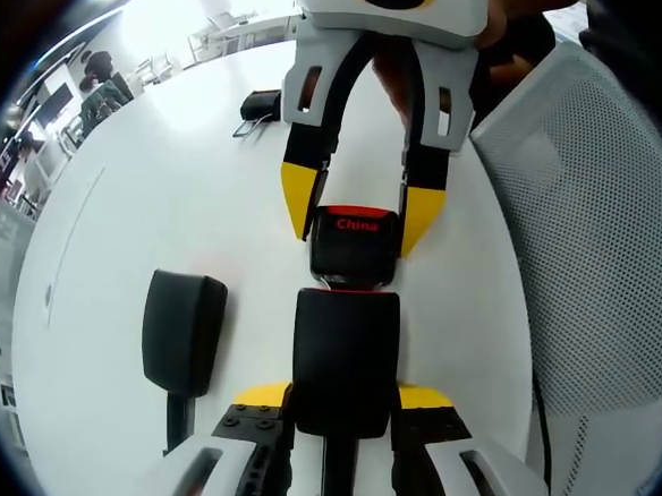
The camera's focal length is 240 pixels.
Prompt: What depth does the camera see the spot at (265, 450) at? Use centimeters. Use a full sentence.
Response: The depth of the spot at (265, 450) is 4.9 centimetres.

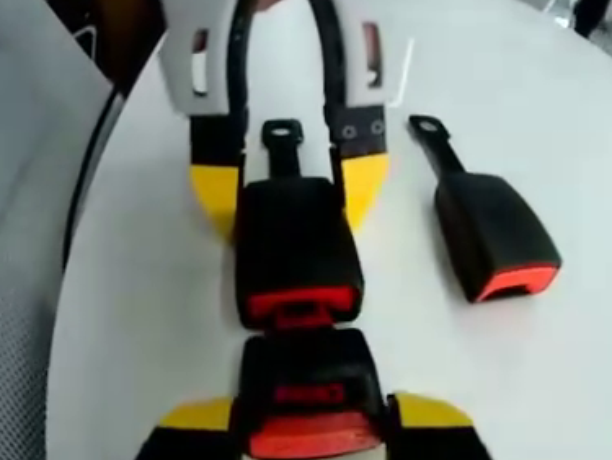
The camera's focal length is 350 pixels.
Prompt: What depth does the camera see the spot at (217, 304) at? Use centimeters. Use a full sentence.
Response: The depth of the spot at (217, 304) is 15.0 centimetres.

